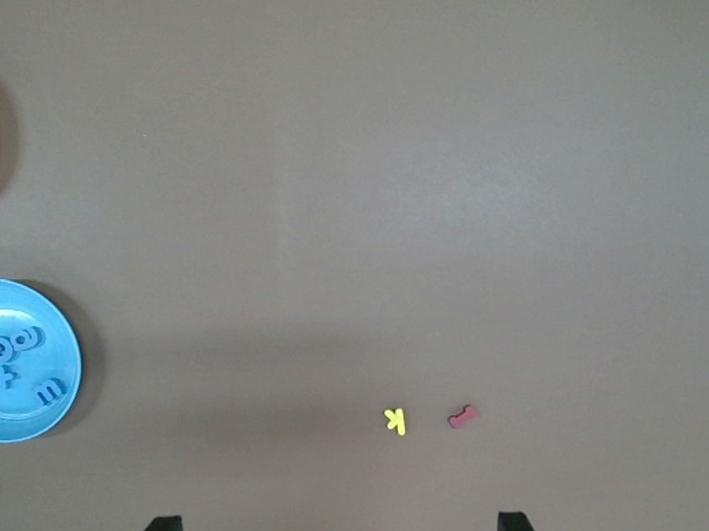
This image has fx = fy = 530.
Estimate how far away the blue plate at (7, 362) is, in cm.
64.5
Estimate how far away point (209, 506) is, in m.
0.675
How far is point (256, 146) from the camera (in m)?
0.612
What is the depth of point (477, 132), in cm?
60.7
